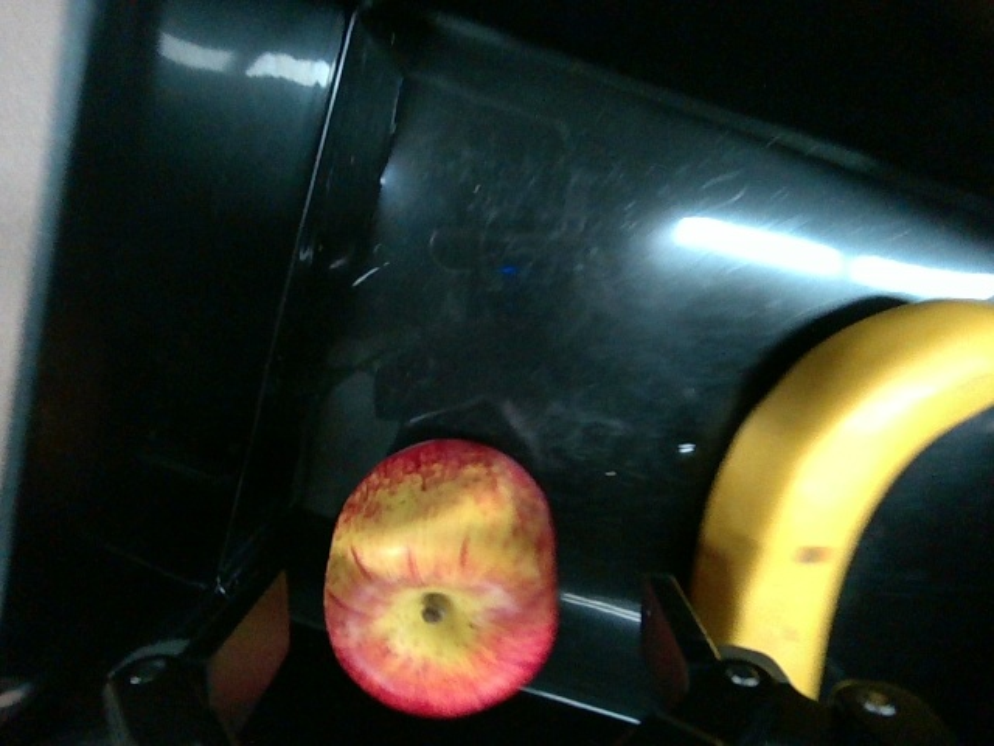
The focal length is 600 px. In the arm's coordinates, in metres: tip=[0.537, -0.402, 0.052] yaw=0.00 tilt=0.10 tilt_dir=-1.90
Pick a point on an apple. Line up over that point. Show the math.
Apple: at (441, 600)
Spot straight below the gripper: (464, 607)
Gap right in the picture ≈ -0.004 m
Gap up in the picture ≈ 0.007 m
Picture right, in the arm's axes = (cos(yaw), sin(yaw)) = (cos(0.00), sin(0.00)) = (1.000, 0.000)
Picture up, in the arm's axes = (-sin(yaw), cos(yaw)) = (0.000, 1.000)
Move = gap right × picture right + gap up × picture up = -0.004 × (1.000, 0.000) + 0.007 × (0.000, 1.000) = (-0.004, 0.007) m
Goal = tip + move = (0.537, -0.402) + (-0.004, 0.007) = (0.533, -0.395) m
Distance to move = √((-0.004)² + 0.007²) = 0.008 m
Lined up already (within 0.02 m)? 0.008 < 0.02, so yes
